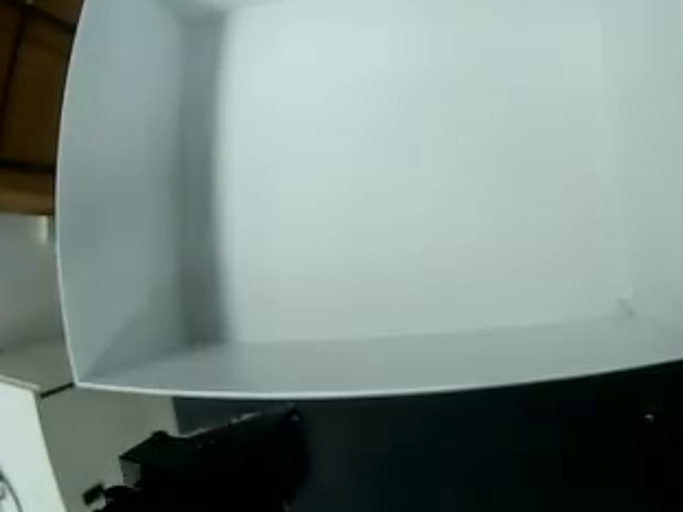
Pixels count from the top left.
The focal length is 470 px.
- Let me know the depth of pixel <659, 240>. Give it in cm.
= 23.4
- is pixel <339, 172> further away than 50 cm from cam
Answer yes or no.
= No.
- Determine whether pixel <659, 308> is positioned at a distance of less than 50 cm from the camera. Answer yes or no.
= Yes.
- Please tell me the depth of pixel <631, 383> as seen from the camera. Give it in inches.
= 11.7
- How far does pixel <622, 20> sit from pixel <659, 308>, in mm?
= 204
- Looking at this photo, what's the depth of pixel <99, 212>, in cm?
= 29.8
